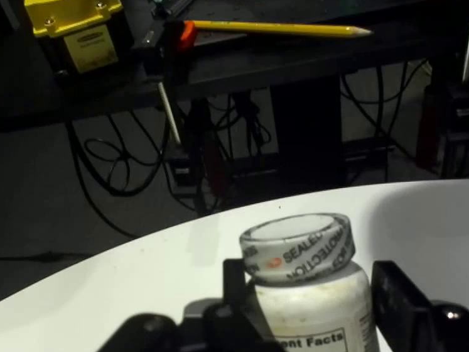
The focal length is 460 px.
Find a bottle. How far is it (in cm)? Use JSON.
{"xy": [298, 248], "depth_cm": 14.0}
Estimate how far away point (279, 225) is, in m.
0.159
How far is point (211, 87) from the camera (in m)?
0.378
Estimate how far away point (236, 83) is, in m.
0.376
